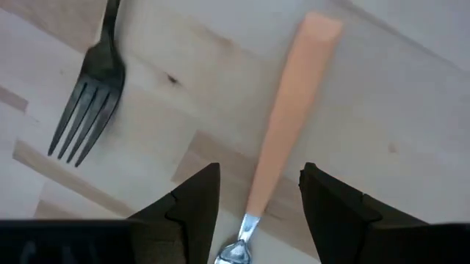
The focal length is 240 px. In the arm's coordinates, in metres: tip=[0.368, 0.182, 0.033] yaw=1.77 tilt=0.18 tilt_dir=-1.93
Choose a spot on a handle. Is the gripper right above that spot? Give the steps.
Handle: at (319, 33)
Going straight down, the gripper lands at: (262, 153)
Error right in the image ~ 0.025 m
Error up in the image ~ 0.063 m
Image right, in the arm's axes = (cos(yaw), sin(yaw)) = (cos(1.77), sin(1.77)) = (-0.198, 0.980)
Image up, in the arm's axes = (-sin(yaw), cos(yaw)) = (-0.980, -0.198)
Move = error right * image right + error up * image up = 0.025 * (-0.198, 0.980) + 0.063 * (-0.980, -0.198) = (-0.067, 0.012) m
Target = tip + move = (0.368, 0.182) + (-0.067, 0.012) = (0.301, 0.194) m
Distance to move = sqrt((-0.067)**2 + 0.012**2) = 0.068 m
Lined up (within 0.02 m)? 0.068 >= 0.02, so no
